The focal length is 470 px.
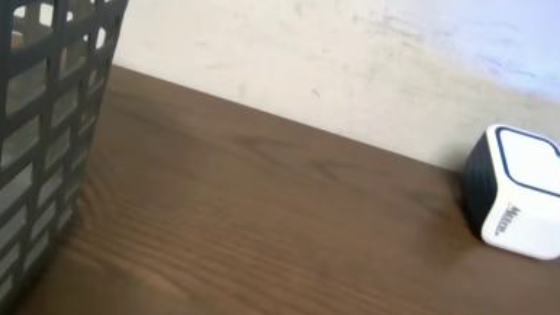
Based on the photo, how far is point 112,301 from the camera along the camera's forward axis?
0.29 meters

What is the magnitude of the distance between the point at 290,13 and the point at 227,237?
0.998 feet

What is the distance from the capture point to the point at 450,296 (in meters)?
0.41

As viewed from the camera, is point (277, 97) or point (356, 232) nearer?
point (356, 232)

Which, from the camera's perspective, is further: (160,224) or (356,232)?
(356,232)

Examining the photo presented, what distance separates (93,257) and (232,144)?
23.4 cm

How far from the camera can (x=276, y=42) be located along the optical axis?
0.58m

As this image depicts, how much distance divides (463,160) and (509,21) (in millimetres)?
171

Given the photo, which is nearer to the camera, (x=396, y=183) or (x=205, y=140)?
(x=205, y=140)

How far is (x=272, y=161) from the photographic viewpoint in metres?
0.51

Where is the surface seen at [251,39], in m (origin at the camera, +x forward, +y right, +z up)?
(0.586, -0.037, 0.144)

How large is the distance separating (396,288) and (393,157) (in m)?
0.25

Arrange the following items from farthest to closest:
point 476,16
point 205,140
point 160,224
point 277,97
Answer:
point 277,97
point 476,16
point 205,140
point 160,224

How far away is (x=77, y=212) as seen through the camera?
0.35 m

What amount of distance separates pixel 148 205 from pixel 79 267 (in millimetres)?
92

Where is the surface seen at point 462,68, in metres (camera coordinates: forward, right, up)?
(0.585, 0.206, 0.101)

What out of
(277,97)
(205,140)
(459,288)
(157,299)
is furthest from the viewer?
(277,97)

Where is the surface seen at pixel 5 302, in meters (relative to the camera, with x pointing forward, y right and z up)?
(0.238, -0.152, -0.080)

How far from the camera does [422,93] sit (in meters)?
0.60

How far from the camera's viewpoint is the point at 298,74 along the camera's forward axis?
600 mm

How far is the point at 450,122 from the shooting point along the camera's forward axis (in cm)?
61.5

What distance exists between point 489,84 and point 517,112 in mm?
49

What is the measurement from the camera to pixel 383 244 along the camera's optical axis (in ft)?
1.47
